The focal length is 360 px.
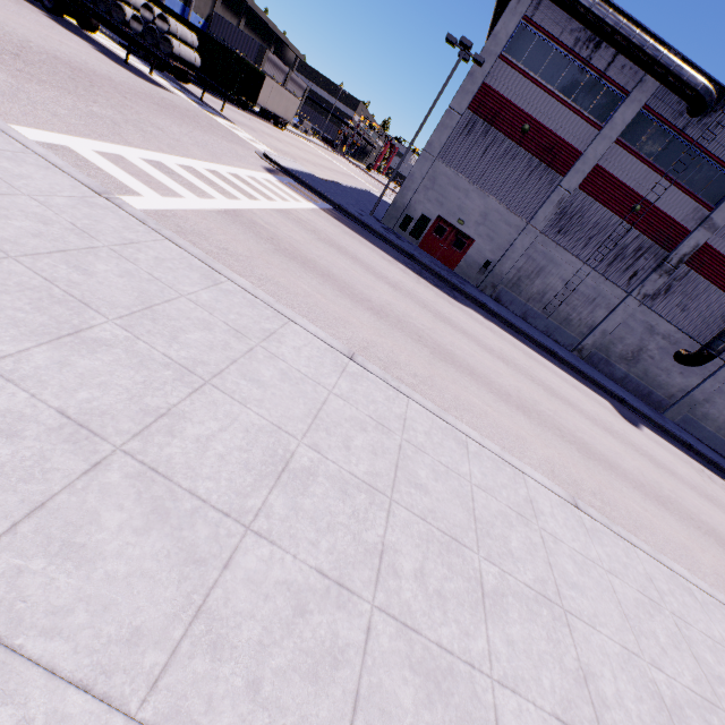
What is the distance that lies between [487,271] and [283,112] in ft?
110

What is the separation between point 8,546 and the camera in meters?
2.16

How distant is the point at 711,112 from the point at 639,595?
26.0 m

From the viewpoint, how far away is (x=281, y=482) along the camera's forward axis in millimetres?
3586

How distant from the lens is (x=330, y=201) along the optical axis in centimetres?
2028

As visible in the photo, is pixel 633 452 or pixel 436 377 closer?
pixel 436 377

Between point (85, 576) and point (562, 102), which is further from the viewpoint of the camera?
point (562, 102)

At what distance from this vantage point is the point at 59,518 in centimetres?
240

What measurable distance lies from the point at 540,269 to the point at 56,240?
2516 cm

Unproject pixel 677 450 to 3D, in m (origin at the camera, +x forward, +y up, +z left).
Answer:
(19.25, -4.66, -16.75)

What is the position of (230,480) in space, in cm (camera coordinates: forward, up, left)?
(329, -108, 120)

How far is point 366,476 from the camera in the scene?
4.31 m

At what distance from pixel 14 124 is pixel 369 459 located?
30.9 feet

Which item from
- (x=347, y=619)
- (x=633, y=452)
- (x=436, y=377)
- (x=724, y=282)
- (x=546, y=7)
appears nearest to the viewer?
(x=347, y=619)

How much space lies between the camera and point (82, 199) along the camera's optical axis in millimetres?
5715

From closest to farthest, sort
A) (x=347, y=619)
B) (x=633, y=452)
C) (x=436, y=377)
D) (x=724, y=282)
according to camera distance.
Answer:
(x=347, y=619), (x=436, y=377), (x=633, y=452), (x=724, y=282)

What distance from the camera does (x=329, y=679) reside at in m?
2.52

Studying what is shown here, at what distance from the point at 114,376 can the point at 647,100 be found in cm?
2771

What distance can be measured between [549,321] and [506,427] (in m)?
19.3

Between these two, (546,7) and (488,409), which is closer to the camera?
(488,409)

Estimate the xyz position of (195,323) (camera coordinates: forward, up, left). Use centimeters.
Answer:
(482, 52, 222)

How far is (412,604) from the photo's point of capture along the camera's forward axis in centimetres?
332

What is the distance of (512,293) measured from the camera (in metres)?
24.7
